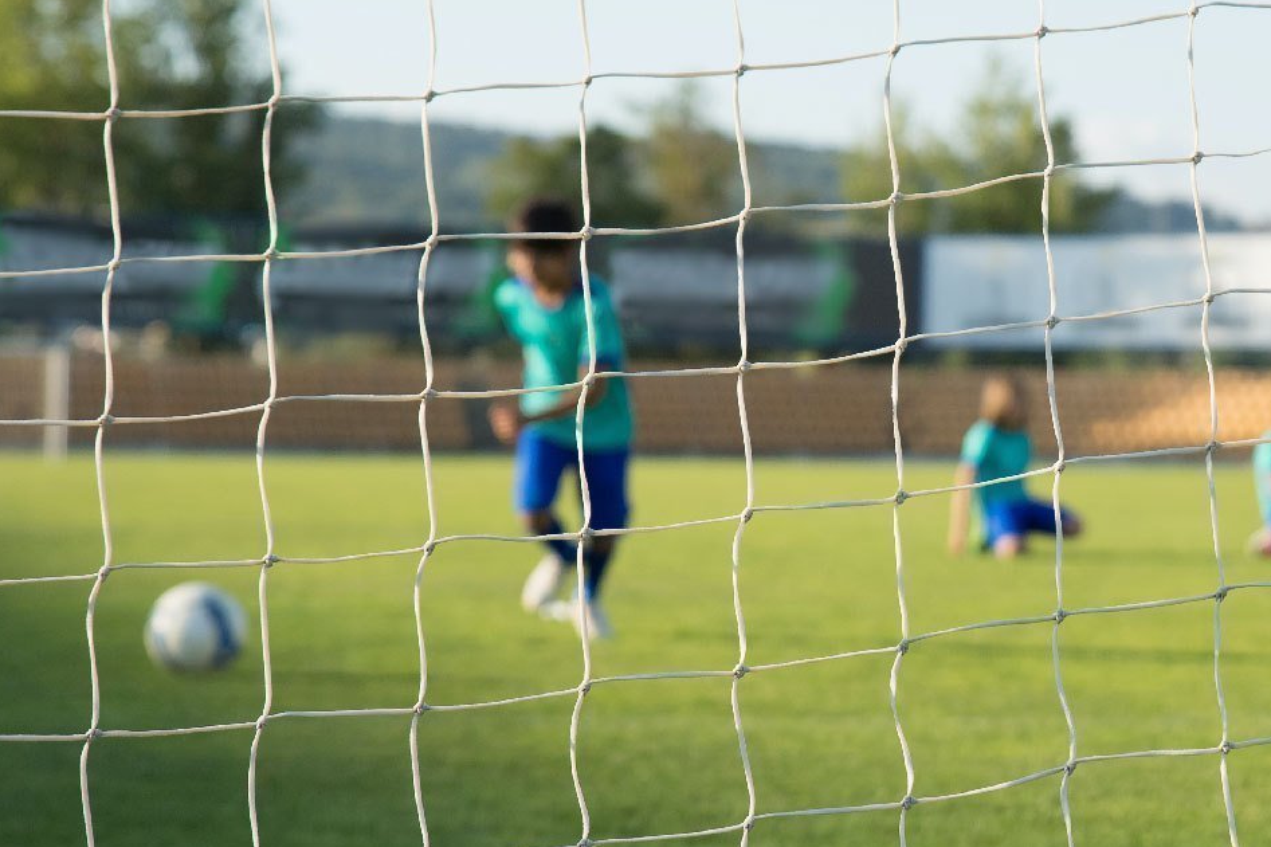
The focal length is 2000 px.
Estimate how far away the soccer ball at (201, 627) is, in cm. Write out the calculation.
Opposite edges: (144, 629), (246, 628)
Physical size ≈ 29.9 cm
Size in the image = √((246 - 144)² + (629 - 628)²) = 102 px
Distance from the camera = focal length · physical size / size in the image = 2000 · 29.9 / 102 = 586.3 cm
